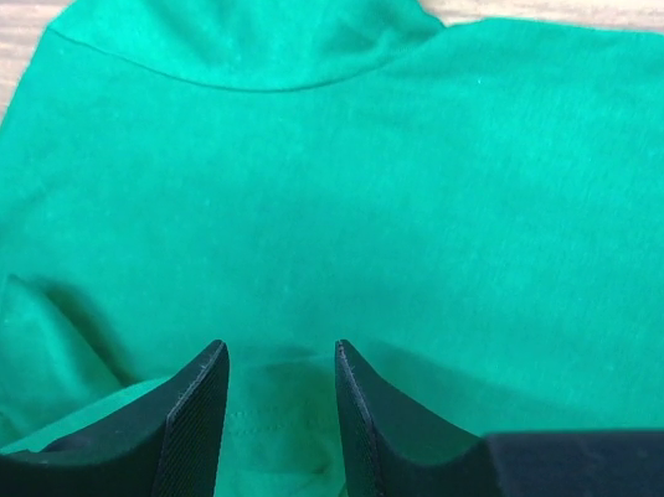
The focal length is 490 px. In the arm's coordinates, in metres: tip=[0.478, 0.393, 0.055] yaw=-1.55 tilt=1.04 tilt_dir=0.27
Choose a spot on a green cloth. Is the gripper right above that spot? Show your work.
Green cloth: at (279, 174)
Where the gripper would land: (311, 350)
Error right in the picture ≈ -0.012 m
Error up in the picture ≈ 0.067 m
Picture right, in the arm's axes = (cos(yaw), sin(yaw)) = (cos(-1.55), sin(-1.55)) = (0.021, -1.000)
Picture up, in the arm's axes = (-sin(yaw), cos(yaw)) = (1.000, 0.021)
Move = error right · picture right + error up · picture up = -0.012 · (0.021, -1.000) + 0.067 · (1.000, 0.021) = (0.067, 0.013) m
New position = tip + move = (0.478, 0.393) + (0.067, 0.013) = (0.545, 0.406) m
Length of the move = √(0.067² + 0.013²) = 0.068 m
Lined up (within 0.02 m)? 0.068 ≥ 0.02, so no
